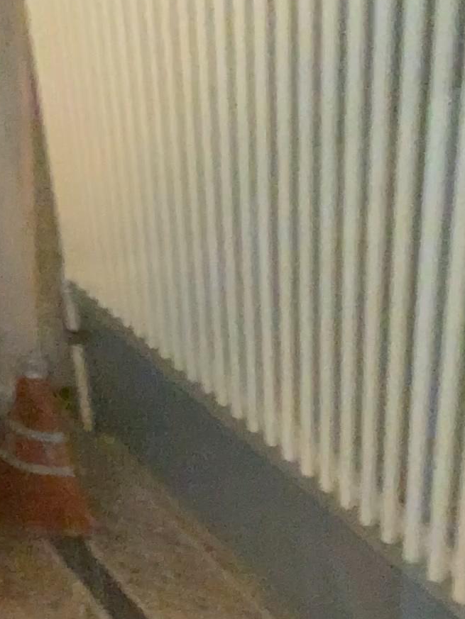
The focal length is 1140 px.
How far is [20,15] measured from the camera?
2.00 metres

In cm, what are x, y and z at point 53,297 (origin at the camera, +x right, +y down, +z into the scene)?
(-39, -3, 247)

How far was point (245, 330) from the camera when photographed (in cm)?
168

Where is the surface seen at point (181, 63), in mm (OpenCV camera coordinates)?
(-69, -324, 1530)

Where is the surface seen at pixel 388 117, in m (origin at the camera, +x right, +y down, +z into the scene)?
(0.12, -0.15, 0.91)

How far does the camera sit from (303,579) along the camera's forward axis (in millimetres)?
1938

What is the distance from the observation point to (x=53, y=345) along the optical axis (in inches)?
98.5

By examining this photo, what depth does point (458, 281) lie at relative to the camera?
983 millimetres

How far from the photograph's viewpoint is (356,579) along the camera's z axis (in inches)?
67.7

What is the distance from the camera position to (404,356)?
4.34ft

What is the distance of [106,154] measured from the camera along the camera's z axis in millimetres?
1928

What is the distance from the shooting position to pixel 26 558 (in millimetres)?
2205
